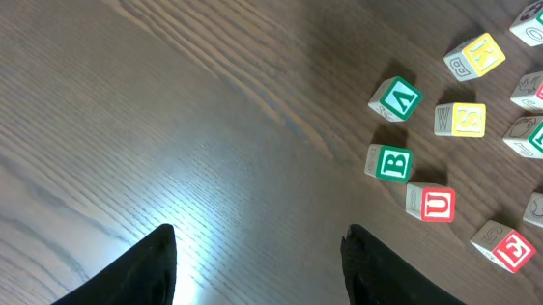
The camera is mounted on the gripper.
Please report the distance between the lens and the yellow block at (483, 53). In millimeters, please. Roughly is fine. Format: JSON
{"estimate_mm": 281}

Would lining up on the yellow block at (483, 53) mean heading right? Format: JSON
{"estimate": true}

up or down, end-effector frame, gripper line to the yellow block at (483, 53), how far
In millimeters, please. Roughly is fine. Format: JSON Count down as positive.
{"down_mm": -12}

